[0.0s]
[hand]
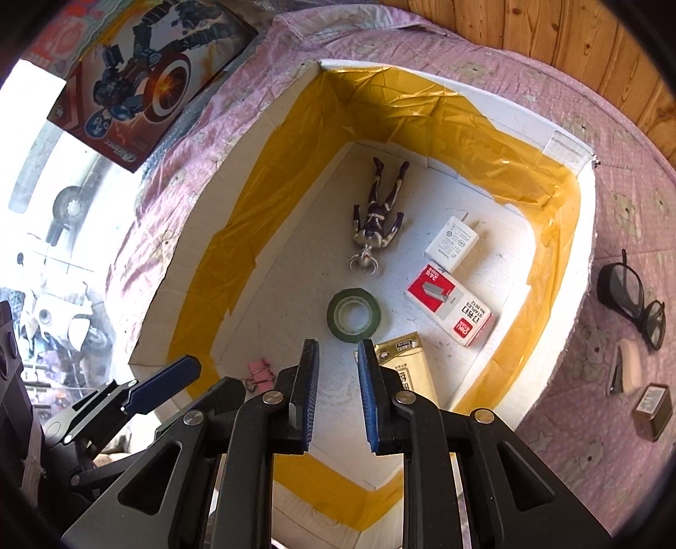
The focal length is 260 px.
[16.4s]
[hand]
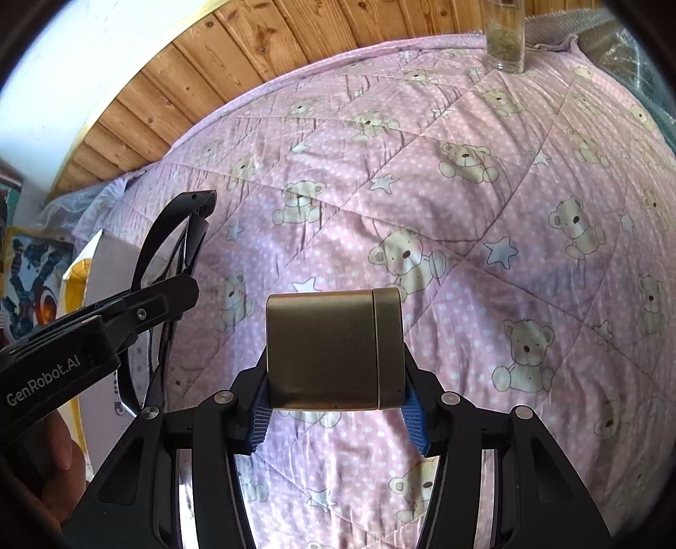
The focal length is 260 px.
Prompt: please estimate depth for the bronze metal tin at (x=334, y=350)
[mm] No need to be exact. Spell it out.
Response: ninety-one millimetres

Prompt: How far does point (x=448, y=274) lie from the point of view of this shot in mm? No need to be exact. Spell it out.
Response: one hundred eighty-six millimetres

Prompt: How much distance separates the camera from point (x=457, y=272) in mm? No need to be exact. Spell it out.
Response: one hundred eighty-four millimetres

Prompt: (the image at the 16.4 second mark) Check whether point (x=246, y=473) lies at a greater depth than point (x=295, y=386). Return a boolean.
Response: true

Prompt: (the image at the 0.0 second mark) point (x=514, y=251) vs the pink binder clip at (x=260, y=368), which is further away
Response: the pink binder clip at (x=260, y=368)

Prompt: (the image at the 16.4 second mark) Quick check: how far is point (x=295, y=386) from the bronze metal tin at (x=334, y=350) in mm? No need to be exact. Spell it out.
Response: twenty millimetres

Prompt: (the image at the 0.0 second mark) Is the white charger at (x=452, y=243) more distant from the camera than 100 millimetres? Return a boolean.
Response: true

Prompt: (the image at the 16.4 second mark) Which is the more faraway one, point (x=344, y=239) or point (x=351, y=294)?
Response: point (x=344, y=239)

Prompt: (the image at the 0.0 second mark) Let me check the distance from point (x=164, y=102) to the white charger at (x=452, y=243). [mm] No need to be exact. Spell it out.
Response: six hundred twenty-seven millimetres

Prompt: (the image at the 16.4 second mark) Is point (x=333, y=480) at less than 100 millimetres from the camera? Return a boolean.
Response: false

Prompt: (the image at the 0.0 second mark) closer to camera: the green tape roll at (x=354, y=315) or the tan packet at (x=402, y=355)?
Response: the tan packet

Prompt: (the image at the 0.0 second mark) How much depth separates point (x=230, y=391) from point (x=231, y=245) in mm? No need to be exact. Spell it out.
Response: ninety-five millimetres

